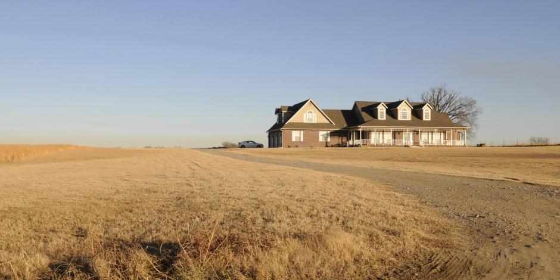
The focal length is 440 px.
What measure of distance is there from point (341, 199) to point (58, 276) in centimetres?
719

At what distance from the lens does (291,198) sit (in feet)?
37.0

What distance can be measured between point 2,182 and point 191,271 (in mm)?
15654

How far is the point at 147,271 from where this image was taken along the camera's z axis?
5254 millimetres

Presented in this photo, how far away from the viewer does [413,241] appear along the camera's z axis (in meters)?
7.00

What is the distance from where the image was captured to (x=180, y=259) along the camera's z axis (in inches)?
214

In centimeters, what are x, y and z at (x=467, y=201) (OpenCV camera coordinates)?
(488, 159, 1139)

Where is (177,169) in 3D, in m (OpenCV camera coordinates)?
(-5.26, 1.51, 22.38)

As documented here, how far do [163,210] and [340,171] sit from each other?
1270cm

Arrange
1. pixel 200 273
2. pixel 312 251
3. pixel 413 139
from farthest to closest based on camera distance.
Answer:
pixel 413 139
pixel 312 251
pixel 200 273

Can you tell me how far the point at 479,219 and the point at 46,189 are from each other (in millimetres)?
12860

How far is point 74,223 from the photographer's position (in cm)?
894

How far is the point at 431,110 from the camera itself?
60.6 m

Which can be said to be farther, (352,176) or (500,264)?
(352,176)

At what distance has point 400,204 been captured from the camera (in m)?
10.6

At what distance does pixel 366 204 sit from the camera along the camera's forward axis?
10.3 m

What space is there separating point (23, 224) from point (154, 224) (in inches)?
110

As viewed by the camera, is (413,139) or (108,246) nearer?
(108,246)

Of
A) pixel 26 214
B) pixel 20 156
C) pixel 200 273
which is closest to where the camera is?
pixel 200 273

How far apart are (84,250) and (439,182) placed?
1290 centimetres

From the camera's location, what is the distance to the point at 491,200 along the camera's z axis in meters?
11.5

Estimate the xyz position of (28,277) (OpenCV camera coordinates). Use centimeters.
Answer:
(-306, 168, 532)

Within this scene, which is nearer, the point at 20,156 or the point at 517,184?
the point at 517,184
